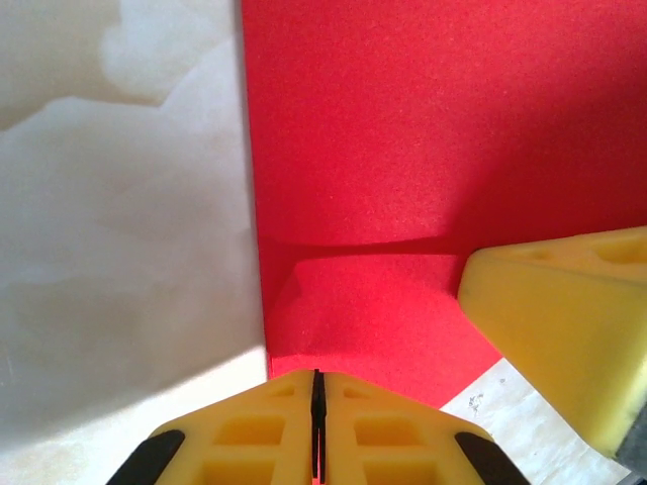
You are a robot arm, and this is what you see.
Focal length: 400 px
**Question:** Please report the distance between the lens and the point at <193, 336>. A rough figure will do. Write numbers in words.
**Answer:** Four inches

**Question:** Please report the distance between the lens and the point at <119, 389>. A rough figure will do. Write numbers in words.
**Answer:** Four inches

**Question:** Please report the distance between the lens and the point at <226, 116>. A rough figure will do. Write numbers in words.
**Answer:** Three inches

